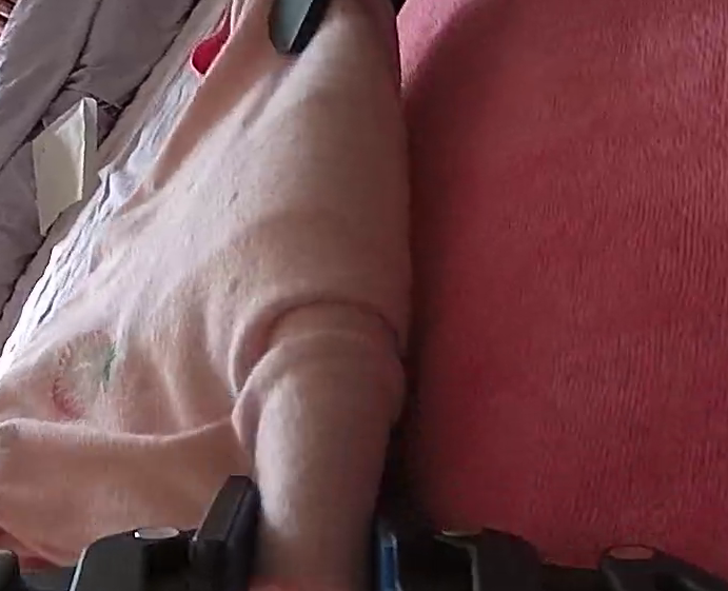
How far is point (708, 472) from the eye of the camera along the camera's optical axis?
104 millimetres

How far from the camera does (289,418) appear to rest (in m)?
0.131

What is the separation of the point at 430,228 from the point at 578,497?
0.278ft

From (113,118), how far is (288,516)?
962mm

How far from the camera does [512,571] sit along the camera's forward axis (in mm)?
89

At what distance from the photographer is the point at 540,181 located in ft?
0.537

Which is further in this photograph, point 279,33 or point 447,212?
point 279,33

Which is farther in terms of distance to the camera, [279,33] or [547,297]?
[279,33]

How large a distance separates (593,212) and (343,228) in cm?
5.0

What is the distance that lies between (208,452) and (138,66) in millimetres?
947

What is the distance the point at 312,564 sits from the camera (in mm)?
118

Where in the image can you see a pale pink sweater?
[211,264]

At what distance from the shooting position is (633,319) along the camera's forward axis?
129mm

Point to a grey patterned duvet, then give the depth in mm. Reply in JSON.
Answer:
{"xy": [63, 54], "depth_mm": 999}

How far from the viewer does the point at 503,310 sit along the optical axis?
6.03 inches

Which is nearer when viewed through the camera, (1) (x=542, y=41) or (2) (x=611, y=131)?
(2) (x=611, y=131)

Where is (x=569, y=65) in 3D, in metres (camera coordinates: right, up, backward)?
(0.049, 0.054, -0.176)

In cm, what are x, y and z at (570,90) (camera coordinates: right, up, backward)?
(4.7, 4.7, -17.1)

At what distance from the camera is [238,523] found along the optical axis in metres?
0.115
